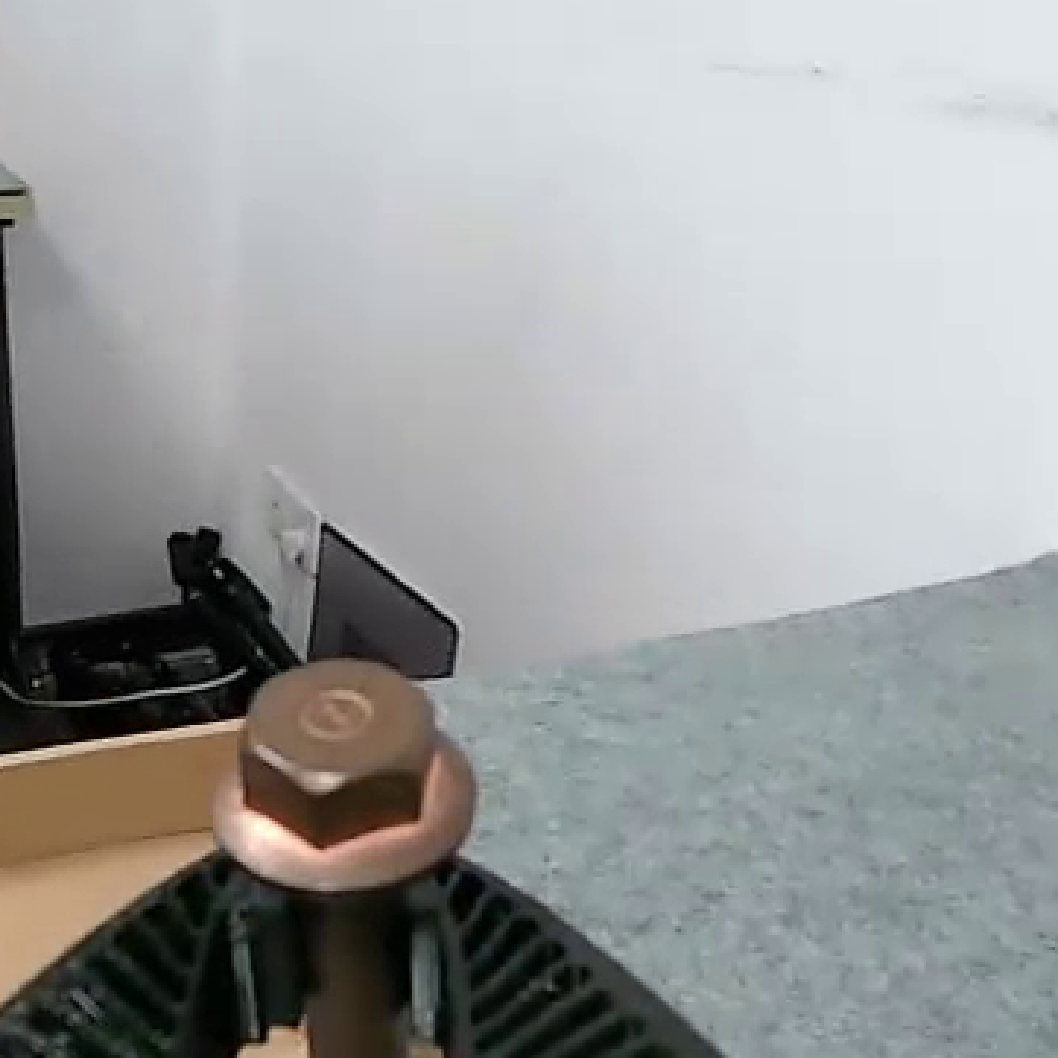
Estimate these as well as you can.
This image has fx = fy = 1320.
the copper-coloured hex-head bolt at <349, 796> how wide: 0.9 in
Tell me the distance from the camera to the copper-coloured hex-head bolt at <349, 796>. 4.5 in
